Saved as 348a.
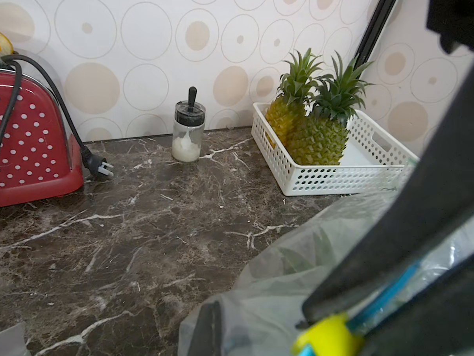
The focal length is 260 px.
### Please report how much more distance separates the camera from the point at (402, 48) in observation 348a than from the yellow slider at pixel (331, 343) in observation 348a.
Around 69.5 cm.

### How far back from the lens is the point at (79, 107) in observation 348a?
Around 53.6 cm.

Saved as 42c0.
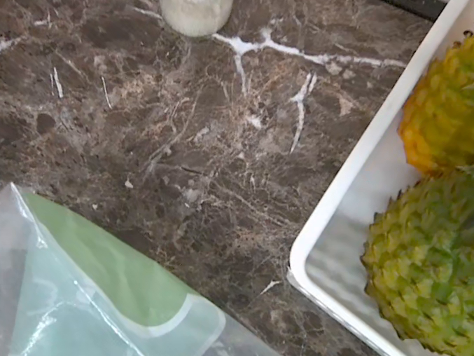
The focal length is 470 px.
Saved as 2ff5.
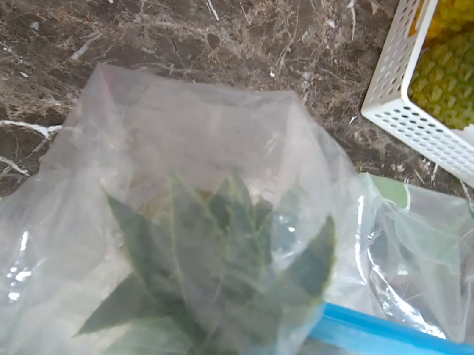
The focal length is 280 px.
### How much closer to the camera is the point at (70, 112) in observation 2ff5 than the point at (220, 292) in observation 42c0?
6.2 cm.

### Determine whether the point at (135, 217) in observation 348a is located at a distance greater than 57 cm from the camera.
No.

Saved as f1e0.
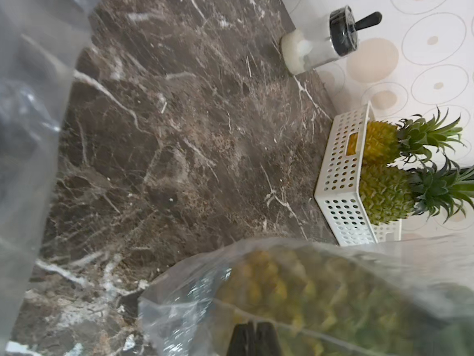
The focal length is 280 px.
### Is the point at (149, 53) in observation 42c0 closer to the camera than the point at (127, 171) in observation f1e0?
No.

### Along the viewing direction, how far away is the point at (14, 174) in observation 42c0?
Around 37.2 cm.

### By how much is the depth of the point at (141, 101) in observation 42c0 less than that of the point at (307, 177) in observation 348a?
14.1 cm.

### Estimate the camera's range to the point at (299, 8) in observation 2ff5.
Around 40.8 cm.

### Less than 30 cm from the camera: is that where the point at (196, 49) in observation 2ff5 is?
No.

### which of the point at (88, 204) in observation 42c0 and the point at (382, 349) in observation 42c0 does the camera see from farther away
The point at (88, 204) in observation 42c0.

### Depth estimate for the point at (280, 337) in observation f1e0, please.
Around 15.1 cm.

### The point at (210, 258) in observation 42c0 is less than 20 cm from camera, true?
No.

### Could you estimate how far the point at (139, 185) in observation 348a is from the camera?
Around 49.2 cm.

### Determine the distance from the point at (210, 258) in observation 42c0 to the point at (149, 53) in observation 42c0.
Around 17.4 cm.

